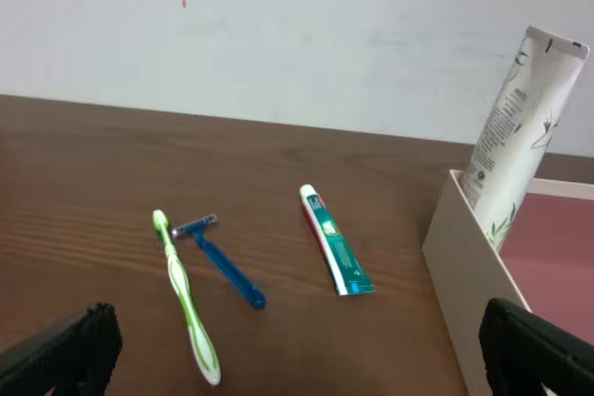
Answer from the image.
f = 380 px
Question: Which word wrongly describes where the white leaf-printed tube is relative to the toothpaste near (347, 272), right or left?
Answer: left

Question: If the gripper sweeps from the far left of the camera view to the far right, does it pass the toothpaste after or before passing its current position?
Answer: after

